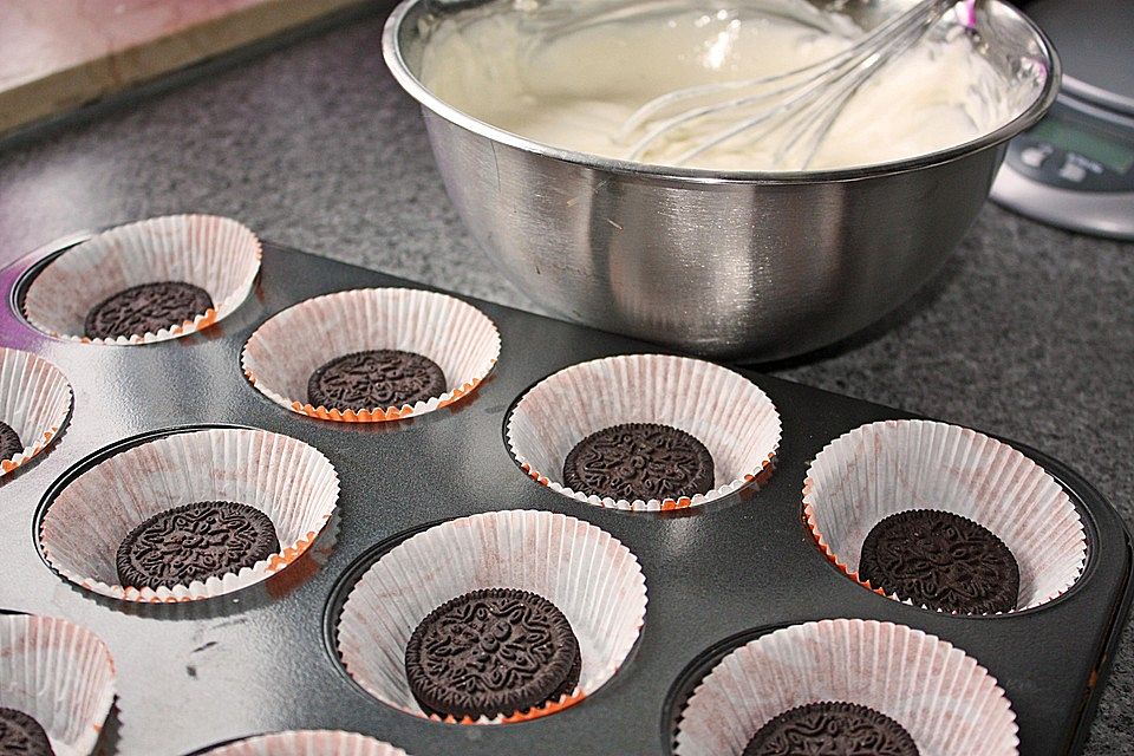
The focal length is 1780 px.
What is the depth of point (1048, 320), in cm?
58.8
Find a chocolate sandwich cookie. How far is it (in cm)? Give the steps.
Position in the image: (493, 655)
Edge pixels: (405, 666), (578, 643)
Size in the image = √((578 − 405)² + (666 − 643)²) = 175 px
Actual size ≈ 4.2 cm
Depth = focal length × actual size ÷ size in the image = 1780 × 4.2 ÷ 175 = 42.7 cm
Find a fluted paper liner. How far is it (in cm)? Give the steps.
Position in the image: (494, 565)
Edge pixels: (340, 617), (643, 577)
Size in the image = √((643 − 340)² + (617 − 577)²) = 306 px
Actual size ≈ 7.7 cm
Depth = focal length × actual size ÷ size in the image = 1780 × 7.7 ÷ 306 = 44.8 cm
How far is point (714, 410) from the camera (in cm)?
50.1
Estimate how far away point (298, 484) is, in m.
0.478
